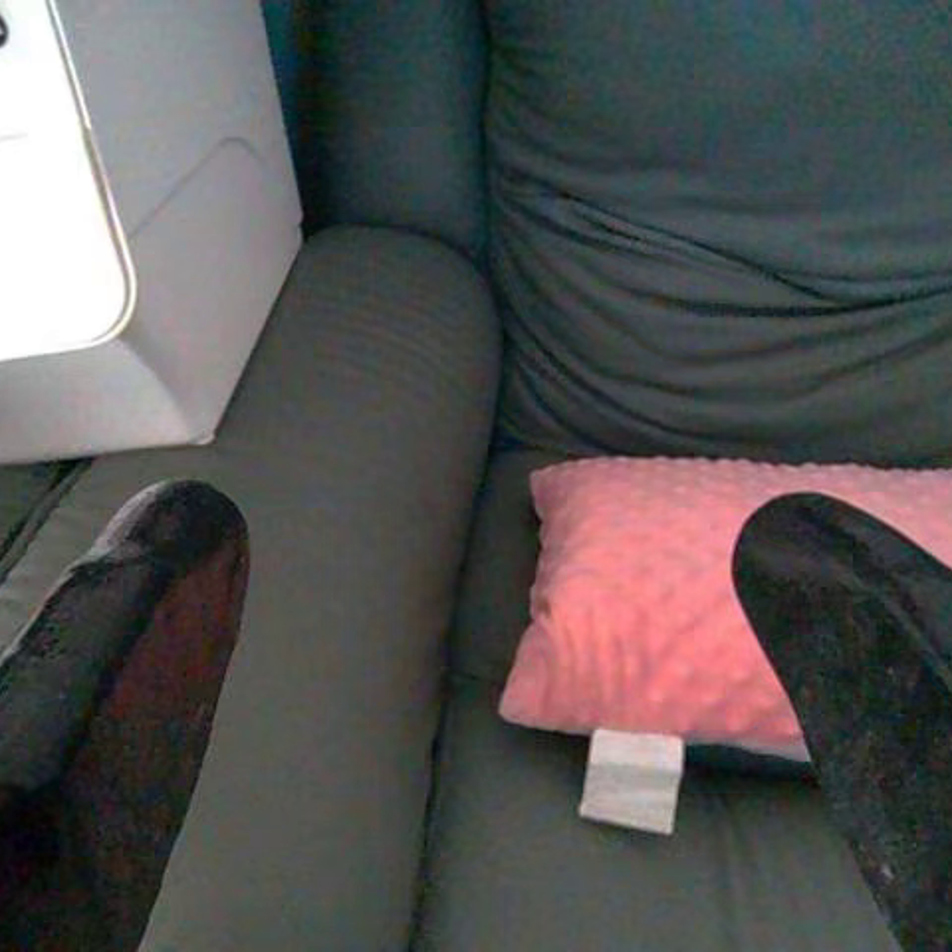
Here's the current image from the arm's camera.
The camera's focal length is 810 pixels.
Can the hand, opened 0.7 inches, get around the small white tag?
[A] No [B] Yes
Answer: [A] No
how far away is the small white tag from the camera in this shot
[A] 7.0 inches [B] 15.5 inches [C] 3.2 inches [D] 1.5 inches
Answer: [B] 15.5 inches
